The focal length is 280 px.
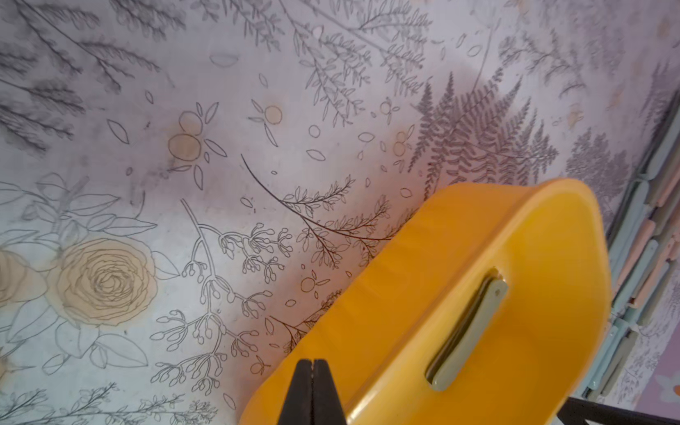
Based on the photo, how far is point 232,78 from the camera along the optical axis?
117 millimetres

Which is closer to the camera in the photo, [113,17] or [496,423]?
[113,17]

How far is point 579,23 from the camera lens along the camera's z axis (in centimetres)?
21.8

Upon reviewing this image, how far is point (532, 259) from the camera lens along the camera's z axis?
0.210 meters

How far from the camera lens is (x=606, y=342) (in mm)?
386

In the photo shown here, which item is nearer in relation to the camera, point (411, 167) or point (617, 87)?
point (411, 167)

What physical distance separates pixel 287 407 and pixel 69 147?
0.382 ft

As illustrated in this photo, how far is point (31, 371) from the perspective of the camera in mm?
106

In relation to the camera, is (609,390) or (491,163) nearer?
(491,163)

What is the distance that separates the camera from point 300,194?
145 millimetres

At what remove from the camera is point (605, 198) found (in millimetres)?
301

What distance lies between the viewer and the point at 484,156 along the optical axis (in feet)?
0.668

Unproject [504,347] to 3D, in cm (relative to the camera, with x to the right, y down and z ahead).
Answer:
(13.2, 10.3, 23.5)

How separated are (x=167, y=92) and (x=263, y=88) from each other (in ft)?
0.130

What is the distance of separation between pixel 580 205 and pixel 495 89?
8.7cm

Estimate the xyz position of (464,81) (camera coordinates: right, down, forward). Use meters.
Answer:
(0.077, -0.077, 0.180)

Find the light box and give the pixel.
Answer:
(395, 298)

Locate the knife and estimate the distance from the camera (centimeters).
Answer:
(468, 332), 21.7 centimeters
